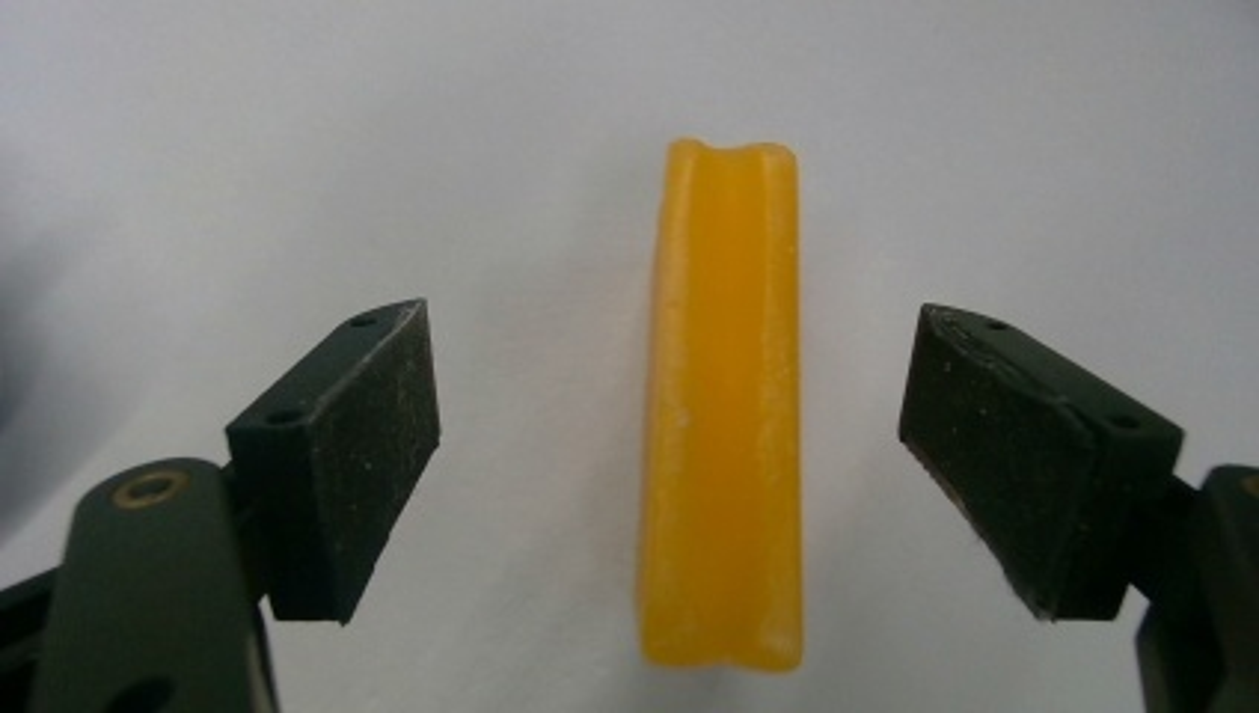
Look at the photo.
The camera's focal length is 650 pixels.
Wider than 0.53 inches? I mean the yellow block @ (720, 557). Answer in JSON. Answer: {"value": true}
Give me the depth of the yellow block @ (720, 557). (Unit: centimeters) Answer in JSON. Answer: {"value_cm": 12.1}
